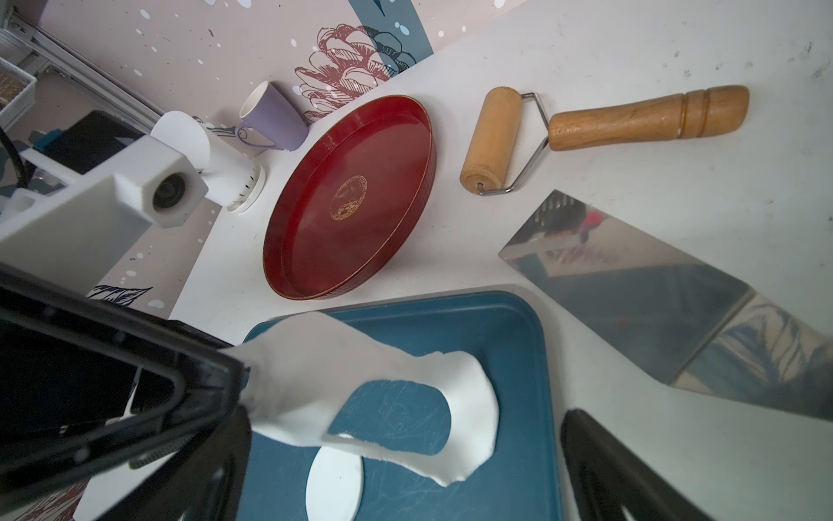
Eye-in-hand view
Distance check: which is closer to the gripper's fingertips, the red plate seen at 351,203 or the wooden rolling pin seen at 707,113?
wooden rolling pin

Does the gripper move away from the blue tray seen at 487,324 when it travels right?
no

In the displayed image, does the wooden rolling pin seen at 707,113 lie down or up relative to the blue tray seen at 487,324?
up

